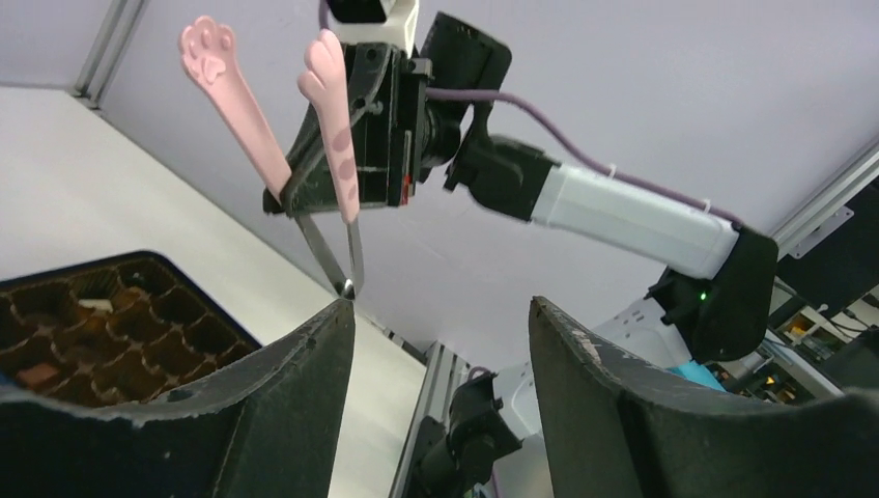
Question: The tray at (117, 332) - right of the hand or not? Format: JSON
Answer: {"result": false}

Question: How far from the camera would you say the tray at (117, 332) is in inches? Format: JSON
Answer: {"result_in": 15.3}

